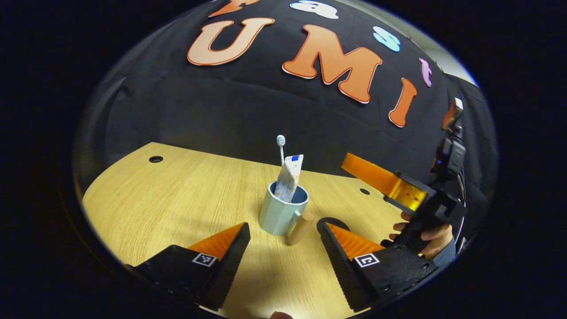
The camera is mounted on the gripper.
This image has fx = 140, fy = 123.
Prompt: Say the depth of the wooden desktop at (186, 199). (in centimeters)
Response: About 26.8 cm

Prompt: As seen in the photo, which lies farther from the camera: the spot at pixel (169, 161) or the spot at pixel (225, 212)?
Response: The spot at pixel (169, 161)

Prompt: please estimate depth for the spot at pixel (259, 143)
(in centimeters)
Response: About 53.9 cm

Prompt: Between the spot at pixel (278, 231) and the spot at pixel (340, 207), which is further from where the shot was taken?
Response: The spot at pixel (340, 207)

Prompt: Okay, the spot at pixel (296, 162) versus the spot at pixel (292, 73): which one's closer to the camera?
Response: The spot at pixel (296, 162)

